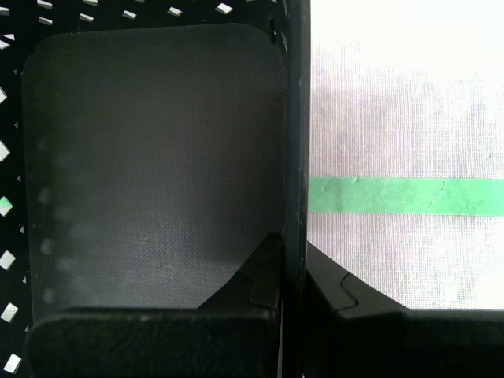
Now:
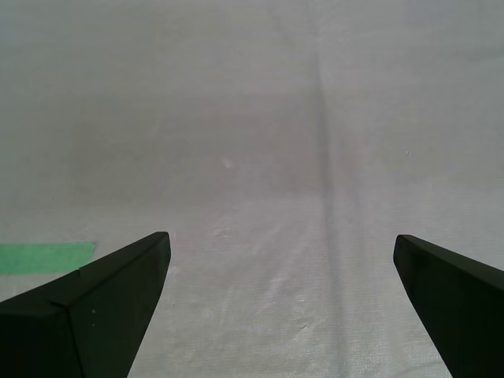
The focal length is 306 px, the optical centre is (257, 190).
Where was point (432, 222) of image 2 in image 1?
out of view
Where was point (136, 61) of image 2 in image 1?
out of view
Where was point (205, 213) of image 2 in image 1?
out of view
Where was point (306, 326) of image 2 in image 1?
out of view
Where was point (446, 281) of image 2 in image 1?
on the gripper
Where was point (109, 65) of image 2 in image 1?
out of view
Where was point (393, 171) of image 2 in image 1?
out of view
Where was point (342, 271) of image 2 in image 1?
out of view
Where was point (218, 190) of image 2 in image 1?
out of view
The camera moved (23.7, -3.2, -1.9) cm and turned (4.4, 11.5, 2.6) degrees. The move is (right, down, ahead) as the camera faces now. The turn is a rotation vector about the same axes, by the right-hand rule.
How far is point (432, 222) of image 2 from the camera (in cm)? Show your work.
In image 1: out of view, so can't triangulate
Depth by eye ~ 22.3 cm
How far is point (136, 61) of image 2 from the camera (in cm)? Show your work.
In image 1: out of view, so can't triangulate
Depth by eye ~ 22.4 cm
